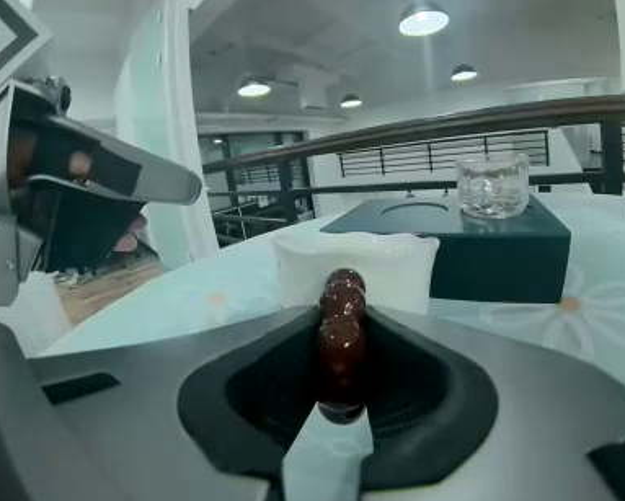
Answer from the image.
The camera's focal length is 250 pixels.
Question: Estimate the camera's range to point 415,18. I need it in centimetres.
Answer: Depth: 146.6 centimetres.

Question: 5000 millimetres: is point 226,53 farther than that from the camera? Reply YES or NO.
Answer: NO.

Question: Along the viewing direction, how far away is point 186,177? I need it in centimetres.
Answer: About 15.5 centimetres.

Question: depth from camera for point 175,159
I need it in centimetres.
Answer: I'd estimate 142.1 centimetres.

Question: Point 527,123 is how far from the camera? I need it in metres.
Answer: 0.471 metres.

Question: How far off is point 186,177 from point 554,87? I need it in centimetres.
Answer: Just about 653.4 centimetres.

